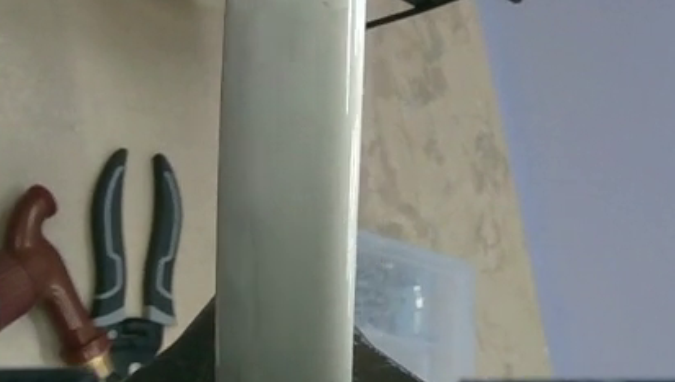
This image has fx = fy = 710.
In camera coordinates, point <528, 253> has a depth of 72 cm.
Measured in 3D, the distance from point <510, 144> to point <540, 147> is 3 cm.
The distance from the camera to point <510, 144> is 73 cm.
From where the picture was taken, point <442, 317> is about 55 cm away.
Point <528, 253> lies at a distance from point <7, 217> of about 50 cm.
